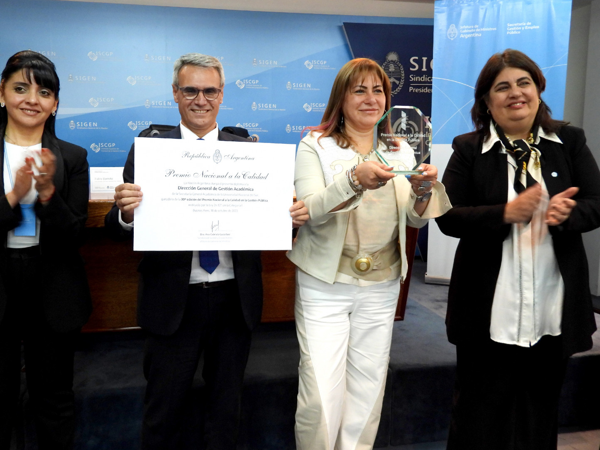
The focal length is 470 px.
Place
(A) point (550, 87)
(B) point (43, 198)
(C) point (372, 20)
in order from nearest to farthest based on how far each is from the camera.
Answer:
(B) point (43, 198)
(A) point (550, 87)
(C) point (372, 20)

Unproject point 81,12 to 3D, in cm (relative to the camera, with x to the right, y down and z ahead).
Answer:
(-224, -217, 479)

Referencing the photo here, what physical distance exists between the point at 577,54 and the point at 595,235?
5.78 feet

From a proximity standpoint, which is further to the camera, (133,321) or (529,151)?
(133,321)

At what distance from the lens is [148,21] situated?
16.1 ft

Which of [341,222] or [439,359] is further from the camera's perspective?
[439,359]

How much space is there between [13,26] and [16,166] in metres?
4.17

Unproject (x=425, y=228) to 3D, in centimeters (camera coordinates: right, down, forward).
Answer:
(146, 5, 556)

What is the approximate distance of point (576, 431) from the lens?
7.95 feet

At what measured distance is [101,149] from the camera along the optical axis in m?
4.90

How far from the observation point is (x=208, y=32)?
5.02m

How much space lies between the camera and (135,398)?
6.54 feet

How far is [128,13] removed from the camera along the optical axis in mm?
4871

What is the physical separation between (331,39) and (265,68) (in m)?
0.81

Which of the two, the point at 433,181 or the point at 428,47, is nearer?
the point at 433,181

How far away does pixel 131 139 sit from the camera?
492 centimetres

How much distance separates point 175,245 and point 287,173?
415 millimetres

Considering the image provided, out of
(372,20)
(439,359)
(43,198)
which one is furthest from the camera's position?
(372,20)

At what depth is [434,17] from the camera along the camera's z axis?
12.2 ft

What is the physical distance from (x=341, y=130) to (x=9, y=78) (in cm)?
107

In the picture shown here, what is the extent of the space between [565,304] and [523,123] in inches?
23.4

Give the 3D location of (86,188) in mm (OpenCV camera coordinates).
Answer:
(-718, -122, 1570)

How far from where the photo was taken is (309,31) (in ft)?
17.1
